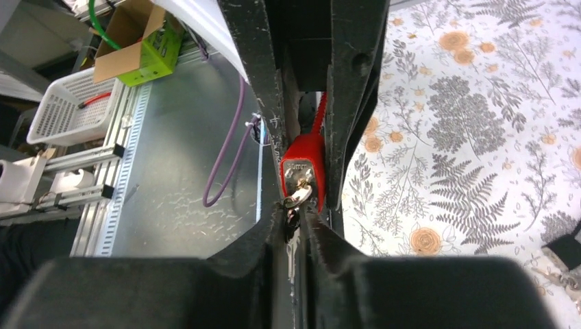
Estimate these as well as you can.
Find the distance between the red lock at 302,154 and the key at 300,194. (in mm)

19 mm

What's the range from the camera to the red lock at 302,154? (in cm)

14.1 cm

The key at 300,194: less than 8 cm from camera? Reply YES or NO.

NO

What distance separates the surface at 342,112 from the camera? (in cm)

13.9 cm

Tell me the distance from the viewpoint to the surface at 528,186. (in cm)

39.8 cm

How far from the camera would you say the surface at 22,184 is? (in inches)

29.1 in

